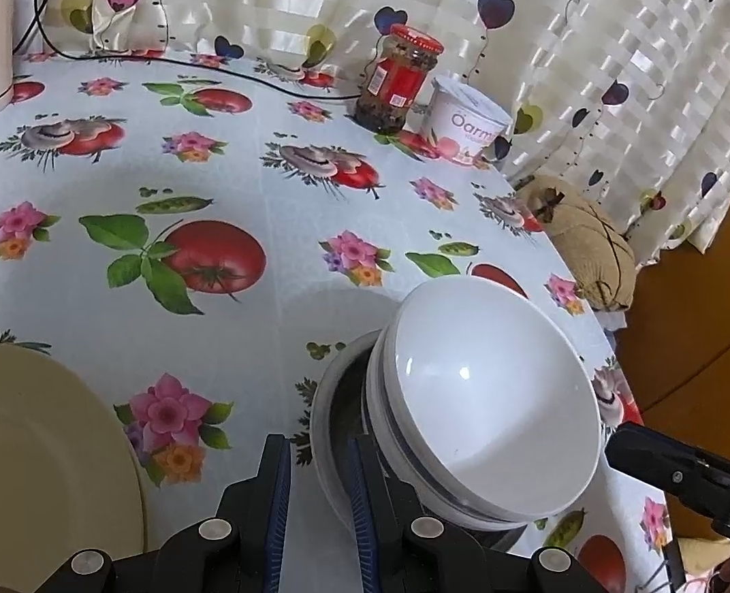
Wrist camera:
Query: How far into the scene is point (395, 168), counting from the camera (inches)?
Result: 17.4 in.
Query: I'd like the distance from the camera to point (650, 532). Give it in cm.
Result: 26.0 cm.
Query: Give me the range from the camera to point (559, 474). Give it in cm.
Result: 14.9 cm.
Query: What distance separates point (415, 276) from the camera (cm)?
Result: 32.5 cm.
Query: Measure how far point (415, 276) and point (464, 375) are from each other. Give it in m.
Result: 0.143 m.
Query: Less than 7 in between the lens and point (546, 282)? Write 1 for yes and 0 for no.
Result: 0
